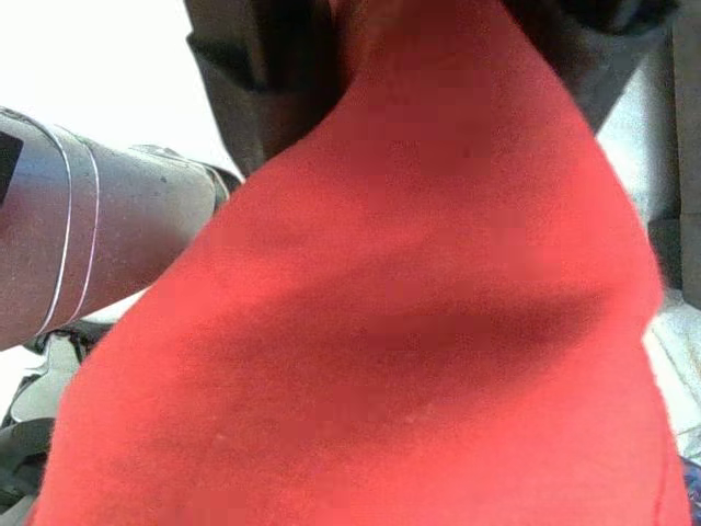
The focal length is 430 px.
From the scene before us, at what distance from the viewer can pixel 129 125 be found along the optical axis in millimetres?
577

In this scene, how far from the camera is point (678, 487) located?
61mm

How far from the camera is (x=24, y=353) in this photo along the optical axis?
0.610 metres

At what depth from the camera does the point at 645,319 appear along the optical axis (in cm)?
5.7

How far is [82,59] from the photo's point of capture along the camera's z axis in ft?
1.836

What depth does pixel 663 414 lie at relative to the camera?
6.0 cm

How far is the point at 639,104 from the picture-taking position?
2.484 feet

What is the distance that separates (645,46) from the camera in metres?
0.053

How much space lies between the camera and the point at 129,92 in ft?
1.879
